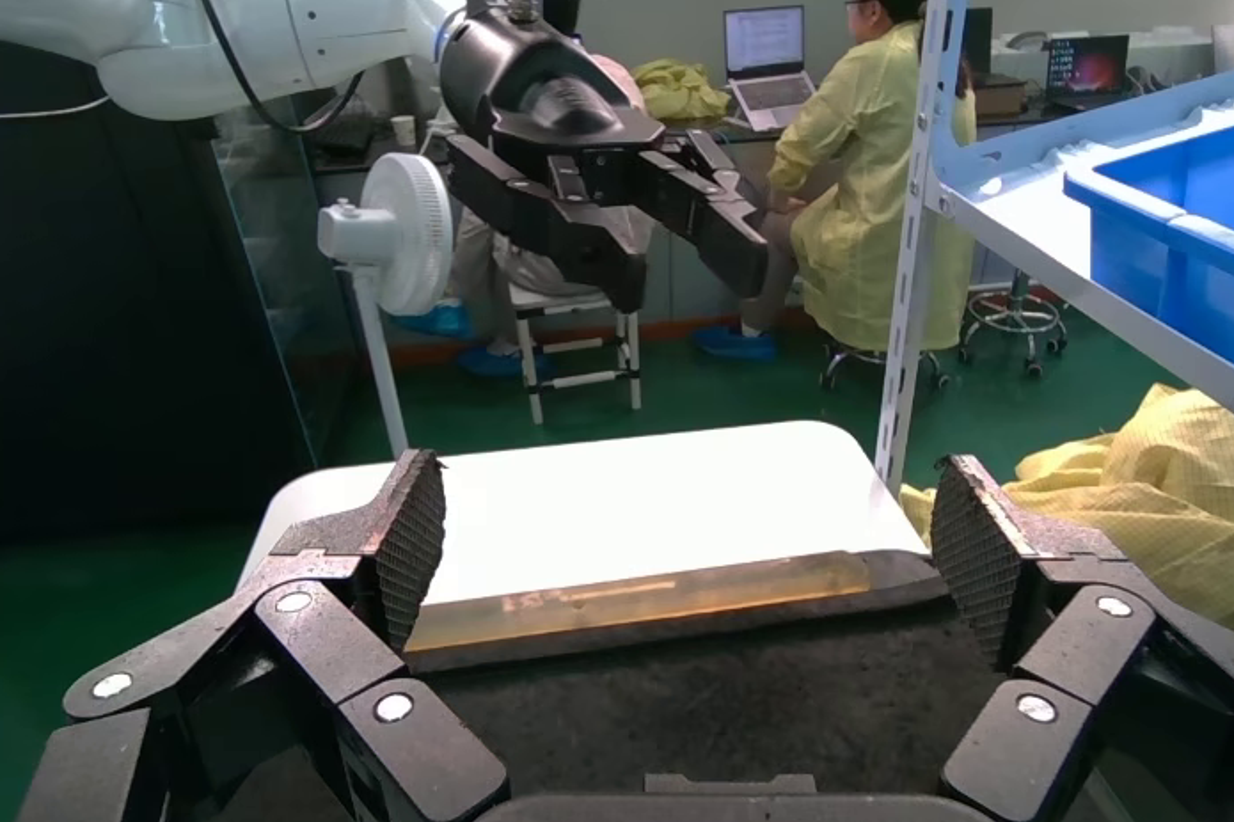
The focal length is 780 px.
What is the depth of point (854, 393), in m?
2.505
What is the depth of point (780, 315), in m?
2.907
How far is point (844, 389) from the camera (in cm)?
253.5
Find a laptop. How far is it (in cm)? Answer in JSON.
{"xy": [750, 63], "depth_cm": 253.9}
